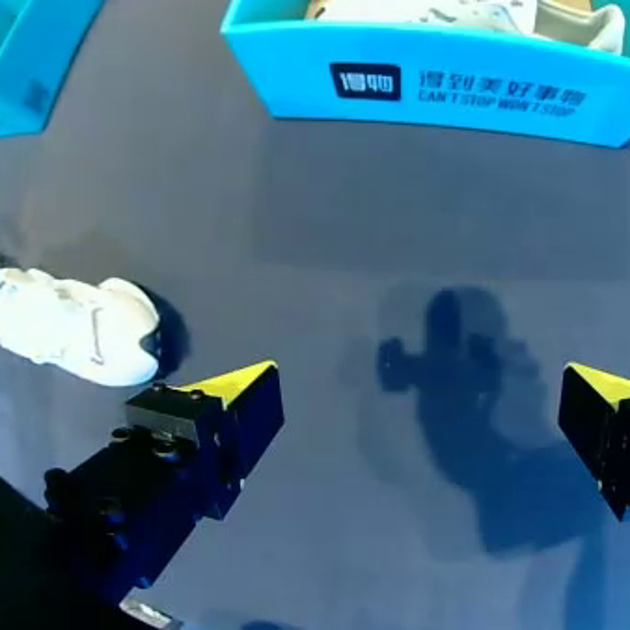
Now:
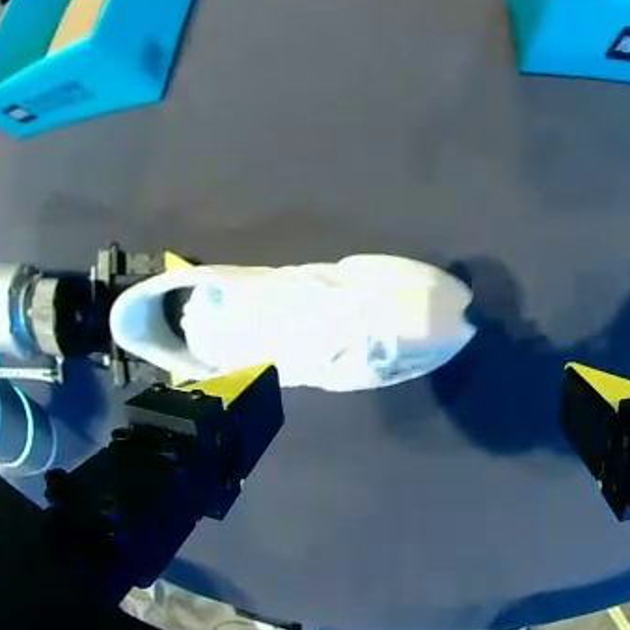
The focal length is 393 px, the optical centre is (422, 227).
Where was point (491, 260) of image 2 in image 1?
[206, 299]
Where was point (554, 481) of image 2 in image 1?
[263, 521]
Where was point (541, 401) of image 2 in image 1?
hidden
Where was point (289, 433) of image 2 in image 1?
[79, 410]
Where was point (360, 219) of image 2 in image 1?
[126, 248]
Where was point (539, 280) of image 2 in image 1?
[244, 326]
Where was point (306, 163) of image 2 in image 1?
[105, 197]
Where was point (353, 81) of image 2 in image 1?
[147, 127]
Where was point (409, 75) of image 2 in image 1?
[184, 123]
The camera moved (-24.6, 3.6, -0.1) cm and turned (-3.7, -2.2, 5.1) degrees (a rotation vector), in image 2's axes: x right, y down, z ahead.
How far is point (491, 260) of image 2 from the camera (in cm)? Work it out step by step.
In image 1: (206, 299)
Lens distortion: too large to triangulate
Estimated depth ≈ 34.1 cm
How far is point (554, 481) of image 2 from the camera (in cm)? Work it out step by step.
In image 1: (263, 521)
Lens distortion: too large to triangulate
Estimated depth ≈ 30.6 cm
